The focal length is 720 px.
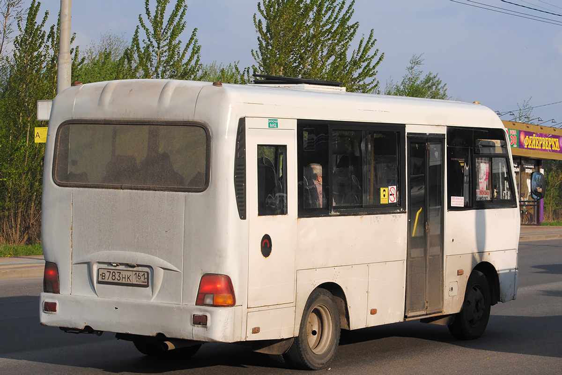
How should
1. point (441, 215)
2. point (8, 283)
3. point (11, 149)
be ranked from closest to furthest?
point (441, 215) < point (8, 283) < point (11, 149)

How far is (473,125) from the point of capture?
31.0 ft

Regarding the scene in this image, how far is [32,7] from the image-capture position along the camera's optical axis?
2106 cm

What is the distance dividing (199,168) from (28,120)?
16.1 m

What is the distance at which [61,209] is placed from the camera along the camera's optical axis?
22.8 ft

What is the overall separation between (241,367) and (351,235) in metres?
1.77

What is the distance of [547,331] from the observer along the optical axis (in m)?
9.89

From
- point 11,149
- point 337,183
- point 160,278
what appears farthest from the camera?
point 11,149

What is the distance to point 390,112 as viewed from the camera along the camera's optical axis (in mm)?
8164

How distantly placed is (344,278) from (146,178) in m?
2.31

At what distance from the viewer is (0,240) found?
68.0 feet

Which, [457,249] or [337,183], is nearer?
[337,183]

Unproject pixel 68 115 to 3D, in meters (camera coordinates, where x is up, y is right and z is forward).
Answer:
(0.71, -2.09, 7.07)

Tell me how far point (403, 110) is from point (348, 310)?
243 centimetres

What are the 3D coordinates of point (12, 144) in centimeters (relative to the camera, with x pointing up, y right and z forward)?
(124, -775, 2080)

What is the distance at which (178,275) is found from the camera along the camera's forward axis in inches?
249

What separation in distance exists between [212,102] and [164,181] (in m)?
0.84

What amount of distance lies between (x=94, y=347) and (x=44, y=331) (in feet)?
3.86

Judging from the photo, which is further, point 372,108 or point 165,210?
point 372,108

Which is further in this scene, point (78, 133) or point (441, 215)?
point (441, 215)

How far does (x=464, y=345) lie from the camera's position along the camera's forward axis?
29.2ft

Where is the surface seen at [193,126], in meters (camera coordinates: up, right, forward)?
(0.54, -0.79, 6.46)

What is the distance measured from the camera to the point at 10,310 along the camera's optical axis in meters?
10.7
